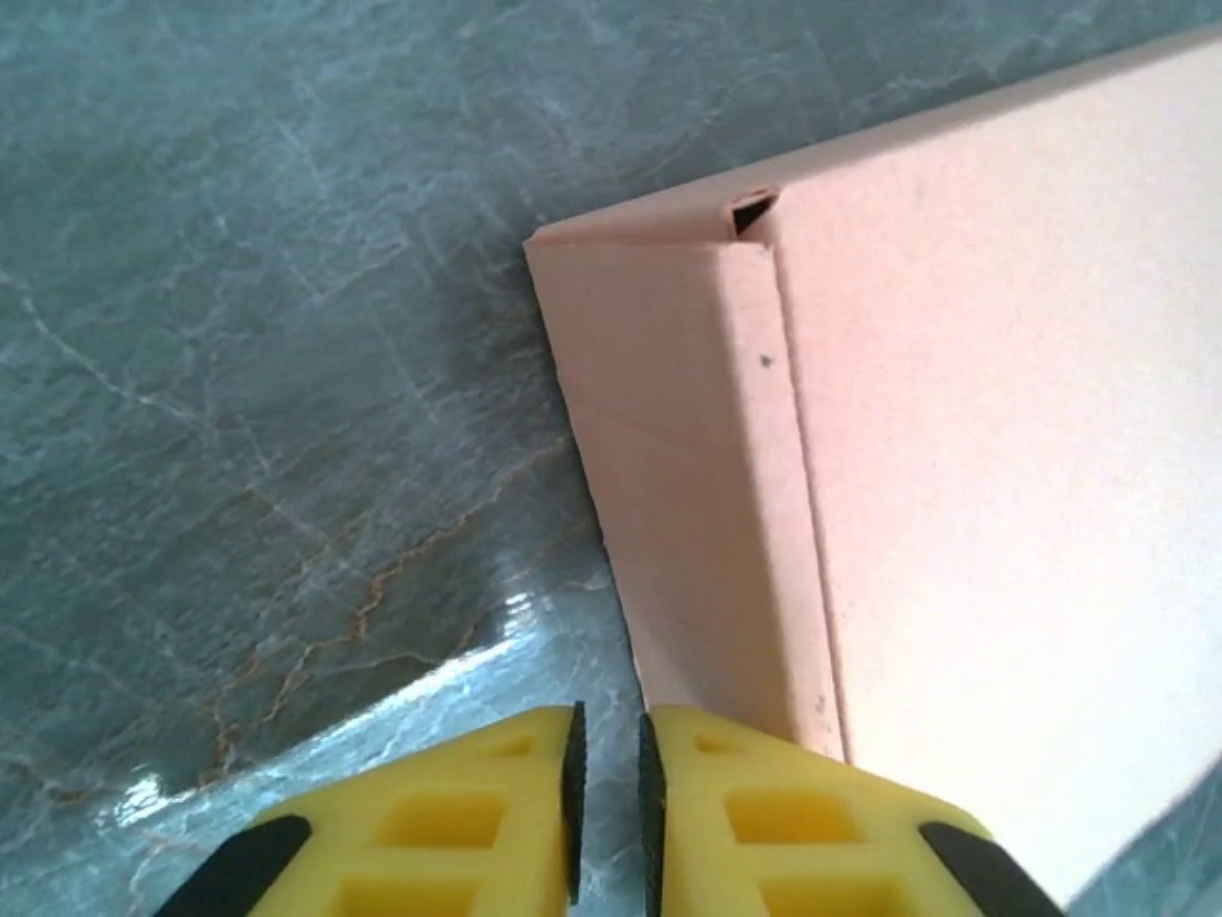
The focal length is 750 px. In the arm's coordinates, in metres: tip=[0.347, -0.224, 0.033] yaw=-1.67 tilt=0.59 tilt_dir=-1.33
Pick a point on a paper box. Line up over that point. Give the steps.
Paper box: pixel (892, 373)
Going straight down, the gripper lands at: (534, 663)
Error right in the picture ≈ 0.020 m
Error up in the picture ≈ 0.046 m
Picture right, in the arm's axes = (cos(yaw), sin(yaw)) = (cos(-1.67), sin(-1.67)) = (-0.099, -0.995)
Picture up, in the arm's axes = (-sin(yaw), cos(yaw)) = (0.995, -0.099)
Move = error right × picture right + error up × picture up = 0.020 × (-0.099, -0.995) + 0.046 × (0.995, -0.099) = (0.044, -0.024) m
Goal = tip + move = (0.347, -0.224) + (0.044, -0.024) = (0.391, -0.248) m
Length of the move = √(0.044² + (-0.024)²) = 0.050 m
Lined up to begin with (within 0.02 m)? 0.050 ≥ 0.02, so no
